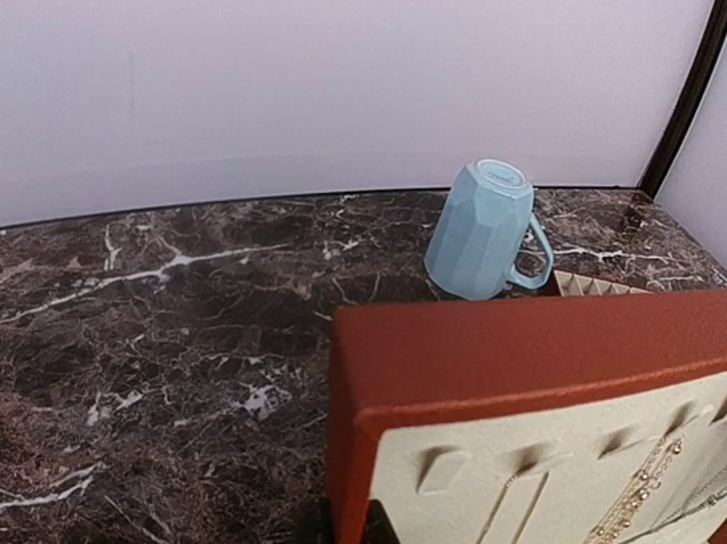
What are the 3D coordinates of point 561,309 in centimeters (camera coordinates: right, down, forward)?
(4.0, 0.7, 8.6)

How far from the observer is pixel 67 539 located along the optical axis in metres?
0.195

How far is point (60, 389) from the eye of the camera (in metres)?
0.268

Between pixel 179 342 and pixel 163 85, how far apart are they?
247mm

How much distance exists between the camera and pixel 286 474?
0.261 m

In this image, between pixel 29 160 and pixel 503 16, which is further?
pixel 503 16

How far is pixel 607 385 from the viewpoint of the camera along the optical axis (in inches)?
2.66

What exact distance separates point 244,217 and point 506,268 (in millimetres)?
260

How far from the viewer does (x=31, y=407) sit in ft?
0.821

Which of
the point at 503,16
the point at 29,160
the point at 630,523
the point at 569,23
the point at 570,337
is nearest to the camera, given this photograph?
the point at 570,337

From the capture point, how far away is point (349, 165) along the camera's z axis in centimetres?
52.4

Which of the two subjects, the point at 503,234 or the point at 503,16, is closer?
the point at 503,234

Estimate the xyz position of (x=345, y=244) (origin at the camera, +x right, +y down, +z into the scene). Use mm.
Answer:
(-17, -27, 444)

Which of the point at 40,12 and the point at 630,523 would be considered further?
the point at 40,12

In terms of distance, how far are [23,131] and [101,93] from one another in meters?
0.094

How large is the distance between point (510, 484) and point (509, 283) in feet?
1.172

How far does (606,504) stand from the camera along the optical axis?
4.56 inches

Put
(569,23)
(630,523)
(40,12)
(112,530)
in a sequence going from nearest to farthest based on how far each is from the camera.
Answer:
(630,523) < (112,530) < (40,12) < (569,23)

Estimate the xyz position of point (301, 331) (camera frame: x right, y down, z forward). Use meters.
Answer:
(-0.048, 0.046, 0.351)

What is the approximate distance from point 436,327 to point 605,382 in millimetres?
31

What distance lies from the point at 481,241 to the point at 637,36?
0.468 meters

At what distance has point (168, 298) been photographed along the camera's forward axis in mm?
352

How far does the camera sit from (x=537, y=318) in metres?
0.082
